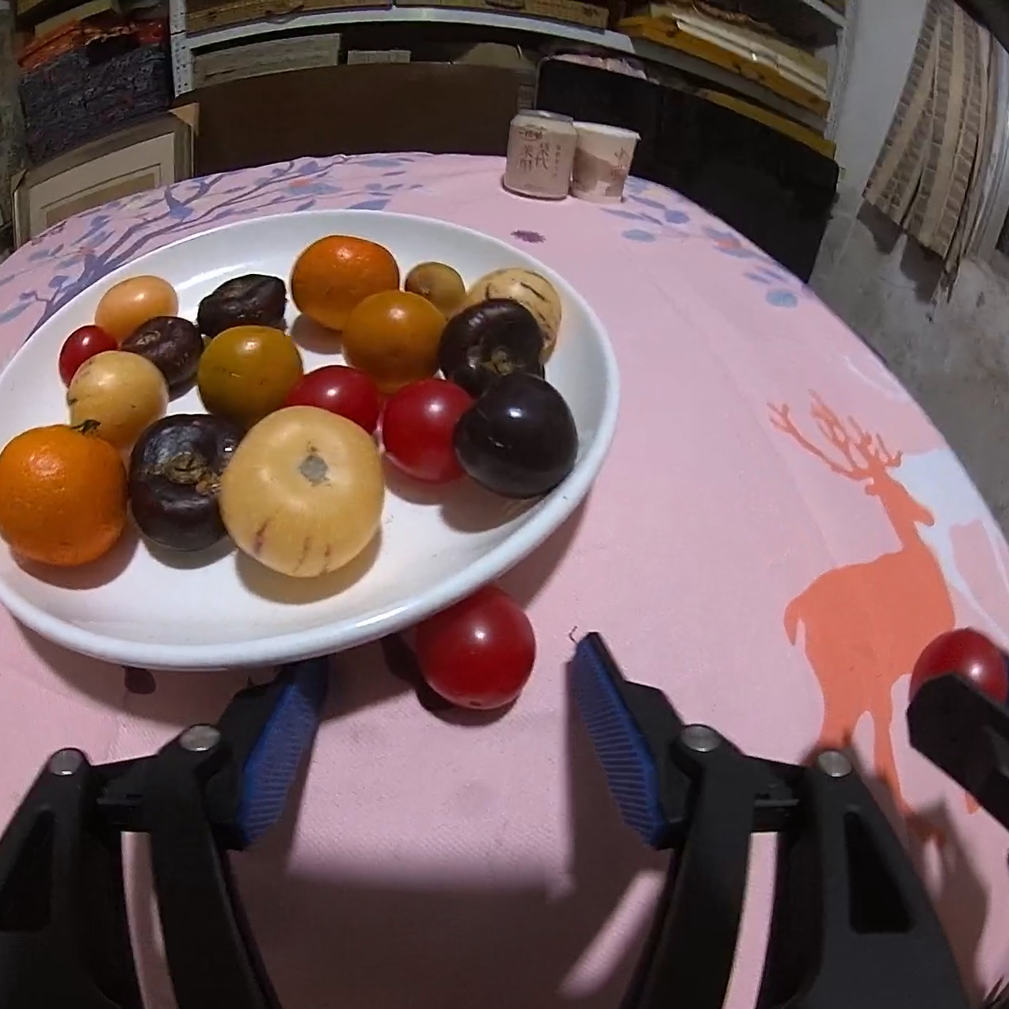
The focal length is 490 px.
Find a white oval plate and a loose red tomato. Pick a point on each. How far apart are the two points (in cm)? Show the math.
White oval plate: pixel (539, 534), depth ≈ 10.9 cm
Loose red tomato: pixel (475, 649), depth ≈ 10.4 cm
Gap in the image plane ≈ 2.9 cm
Depth gap = 10.9 - 10.4 = 0.5 cm
Straight-line distance = √(gap in the image plane² + depth gap²) = √(2.9² + 0.5²) = 2.9 cm
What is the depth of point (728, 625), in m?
0.134
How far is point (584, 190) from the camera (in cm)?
40.1
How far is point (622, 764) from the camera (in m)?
0.079
